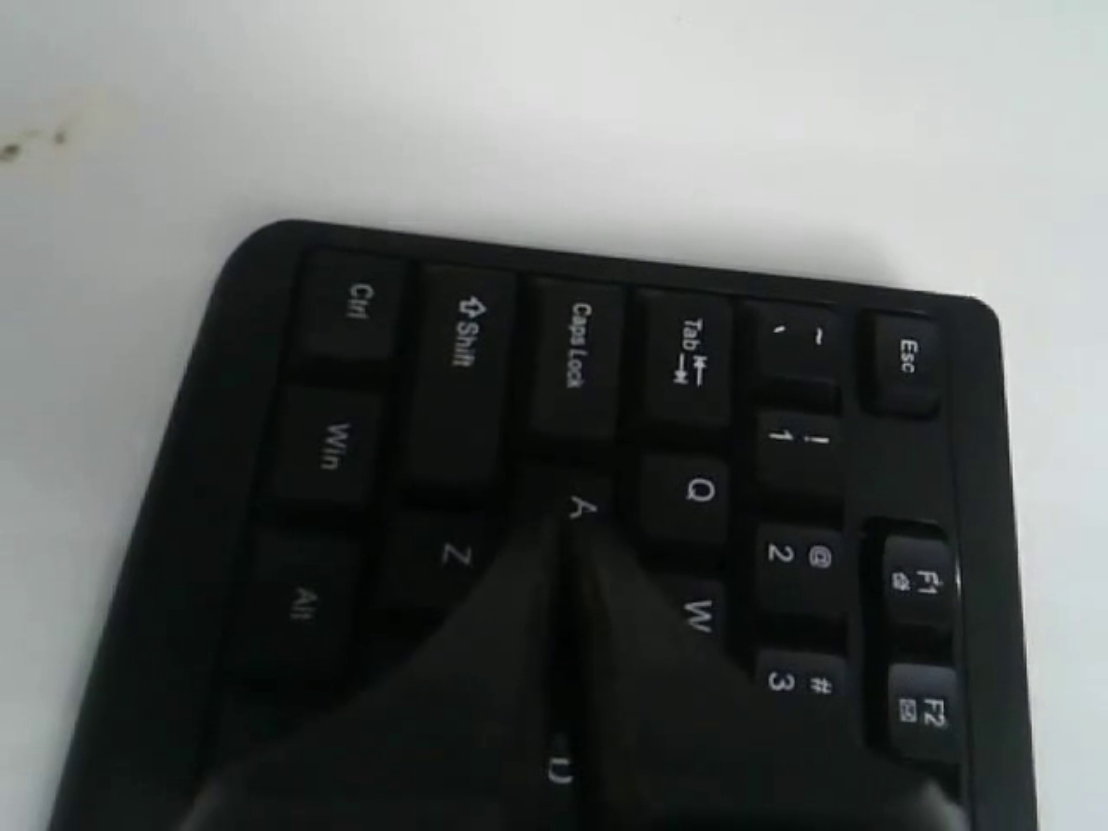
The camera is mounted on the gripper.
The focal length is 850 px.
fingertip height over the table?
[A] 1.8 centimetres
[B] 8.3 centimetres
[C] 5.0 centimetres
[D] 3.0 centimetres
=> D
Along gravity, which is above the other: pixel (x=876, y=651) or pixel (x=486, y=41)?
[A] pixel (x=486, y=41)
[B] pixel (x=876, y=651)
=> B
